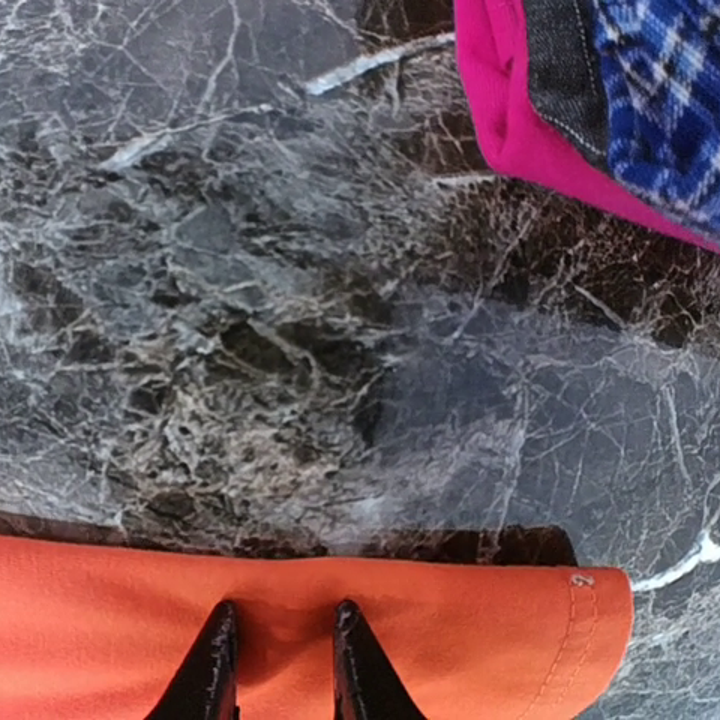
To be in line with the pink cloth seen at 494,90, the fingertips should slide 3.6 cm to the right.
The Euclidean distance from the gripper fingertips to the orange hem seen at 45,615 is 4.9 cm.
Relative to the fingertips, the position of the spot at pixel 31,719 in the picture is lower.
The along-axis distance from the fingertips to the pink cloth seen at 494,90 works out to 2.7 cm.
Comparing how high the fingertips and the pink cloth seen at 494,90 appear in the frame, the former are lower.
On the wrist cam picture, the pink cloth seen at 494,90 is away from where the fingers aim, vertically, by 9.7 cm up.
